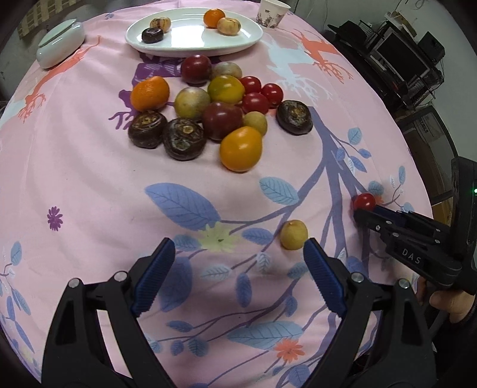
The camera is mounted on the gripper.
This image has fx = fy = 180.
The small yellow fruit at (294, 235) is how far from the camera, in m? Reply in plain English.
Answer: From the viewpoint of this photo, the small yellow fruit at (294, 235) is 0.151 metres away.
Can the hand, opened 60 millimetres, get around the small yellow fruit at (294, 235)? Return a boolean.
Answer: true
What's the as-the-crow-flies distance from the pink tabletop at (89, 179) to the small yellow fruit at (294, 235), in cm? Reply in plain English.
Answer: The pink tabletop at (89, 179) and the small yellow fruit at (294, 235) sit about 20.7 centimetres from each other.
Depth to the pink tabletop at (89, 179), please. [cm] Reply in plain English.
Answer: From the lens, the pink tabletop at (89, 179) is about 14.2 centimetres away.
